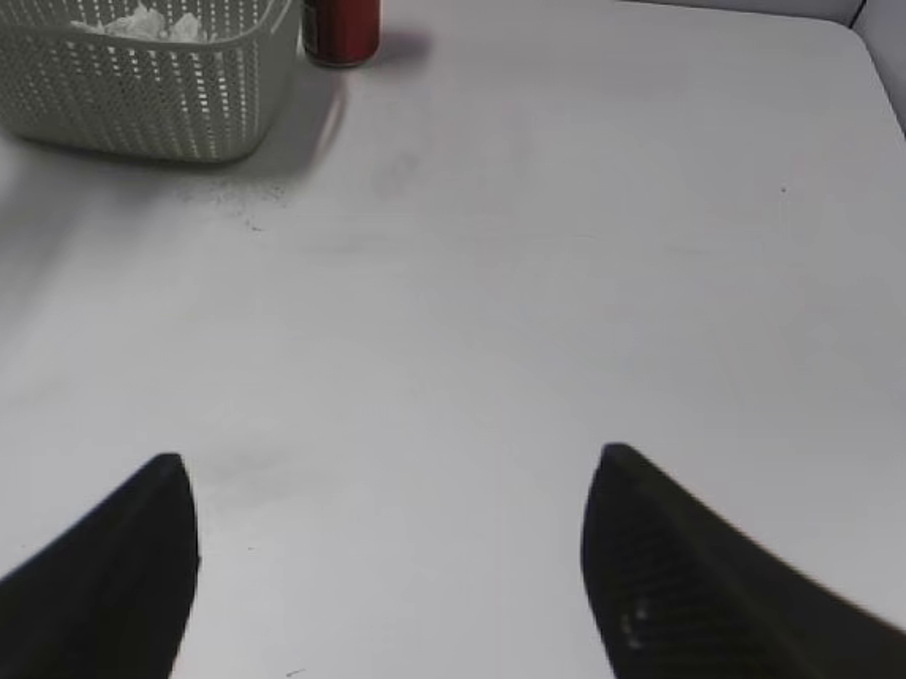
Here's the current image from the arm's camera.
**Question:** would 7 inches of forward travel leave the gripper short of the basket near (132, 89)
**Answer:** Yes

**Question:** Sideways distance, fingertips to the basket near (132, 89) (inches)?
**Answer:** 5 left

